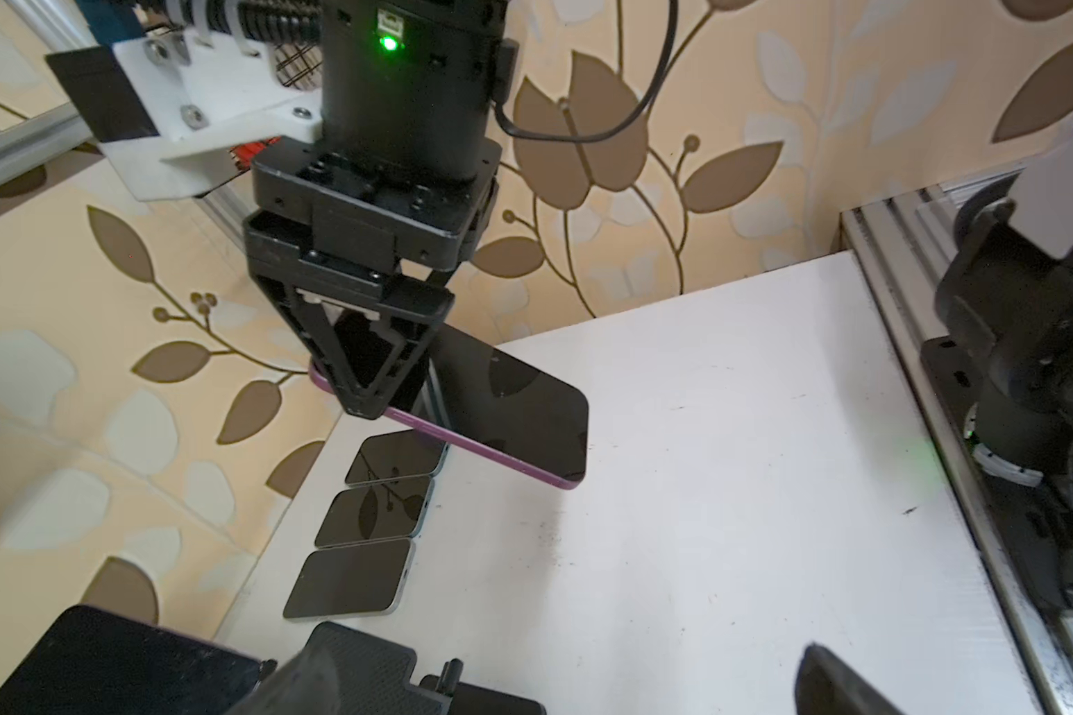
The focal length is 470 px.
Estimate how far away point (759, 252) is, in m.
0.572
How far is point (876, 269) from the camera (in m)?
0.450
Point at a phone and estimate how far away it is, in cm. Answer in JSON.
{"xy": [348, 580], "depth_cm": 47.4}
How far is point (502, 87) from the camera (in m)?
0.162
